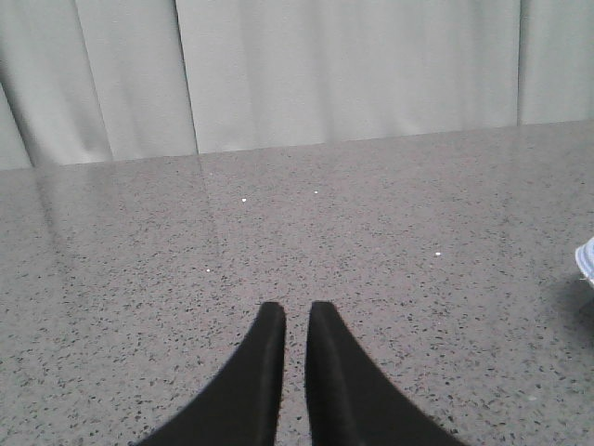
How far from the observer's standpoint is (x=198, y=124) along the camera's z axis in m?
0.625

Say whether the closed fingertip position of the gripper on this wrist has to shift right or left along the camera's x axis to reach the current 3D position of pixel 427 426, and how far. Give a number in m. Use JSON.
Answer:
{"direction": "right", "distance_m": 0.019}

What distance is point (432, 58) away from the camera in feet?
1.957

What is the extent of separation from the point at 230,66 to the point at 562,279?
0.455 meters

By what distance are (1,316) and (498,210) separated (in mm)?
377

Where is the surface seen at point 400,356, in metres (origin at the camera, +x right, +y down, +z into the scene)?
(0.053, 0.077, 0.235)

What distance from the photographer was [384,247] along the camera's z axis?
0.342 m

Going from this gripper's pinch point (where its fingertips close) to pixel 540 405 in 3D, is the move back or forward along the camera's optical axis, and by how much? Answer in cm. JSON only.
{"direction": "forward", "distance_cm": 8.3}

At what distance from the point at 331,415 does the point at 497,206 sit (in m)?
0.358

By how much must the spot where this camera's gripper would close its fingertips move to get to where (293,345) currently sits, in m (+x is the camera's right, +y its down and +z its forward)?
(-0.002, 0.044, 0.135)

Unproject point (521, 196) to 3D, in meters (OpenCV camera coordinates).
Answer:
(0.195, -0.007, 0.402)

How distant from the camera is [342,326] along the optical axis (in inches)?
3.86

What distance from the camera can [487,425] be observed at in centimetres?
19.3

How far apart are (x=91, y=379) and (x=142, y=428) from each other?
52mm

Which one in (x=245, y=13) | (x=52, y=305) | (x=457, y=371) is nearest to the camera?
(x=457, y=371)

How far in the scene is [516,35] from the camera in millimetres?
586

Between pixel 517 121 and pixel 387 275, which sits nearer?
pixel 387 275

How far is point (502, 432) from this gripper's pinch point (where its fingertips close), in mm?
126

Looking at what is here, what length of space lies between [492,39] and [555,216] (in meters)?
0.321

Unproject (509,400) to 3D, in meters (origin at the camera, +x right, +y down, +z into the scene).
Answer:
(0.093, 0.086, 0.204)

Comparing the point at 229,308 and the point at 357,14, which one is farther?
the point at 357,14

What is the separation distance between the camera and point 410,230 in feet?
1.191

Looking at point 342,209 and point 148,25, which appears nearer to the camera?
point 342,209

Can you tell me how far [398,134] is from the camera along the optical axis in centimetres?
63.8

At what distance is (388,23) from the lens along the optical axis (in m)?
0.588

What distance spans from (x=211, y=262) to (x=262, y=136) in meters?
0.315

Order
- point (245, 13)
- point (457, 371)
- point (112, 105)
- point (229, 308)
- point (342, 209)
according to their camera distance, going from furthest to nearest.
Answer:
1. point (112, 105)
2. point (245, 13)
3. point (342, 209)
4. point (229, 308)
5. point (457, 371)
